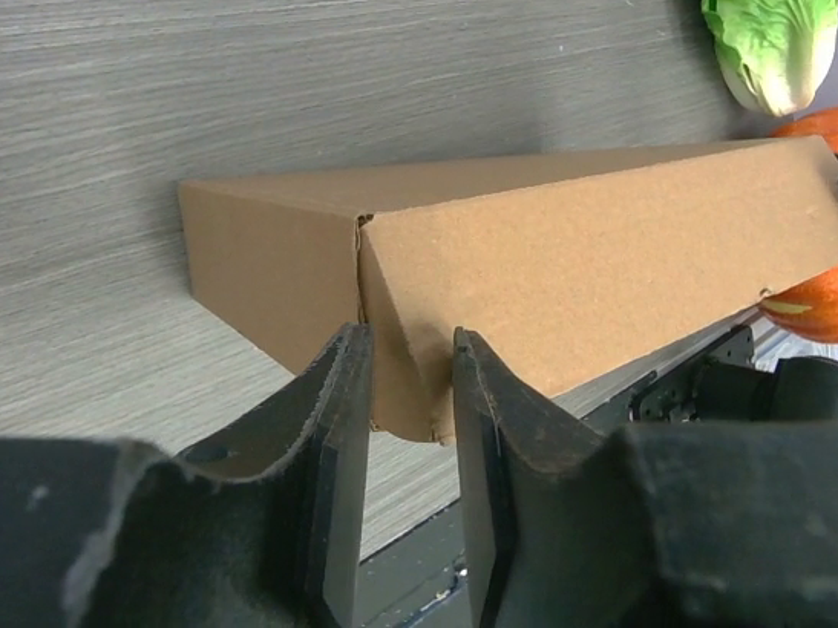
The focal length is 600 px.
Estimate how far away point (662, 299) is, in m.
0.197
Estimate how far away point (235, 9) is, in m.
0.311
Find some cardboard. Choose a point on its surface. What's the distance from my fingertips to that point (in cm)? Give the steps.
Where the fingertips would meet: pixel (410, 337), depth ≈ 14.9 cm
Cardboard: pixel (587, 259), depth ≈ 18.7 cm
Ahead = object depth - fingertip depth = 18.7 - 14.9 = 3.8 cm
Right of the fingertips ≈ 5.4 cm
Down from the fingertips ≈ -1.9 cm
Total distance = √(ahead² + right² + down²) = √(3.8² + 5.4² + (-1.9)²) = 6.9 cm
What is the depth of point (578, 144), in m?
0.469
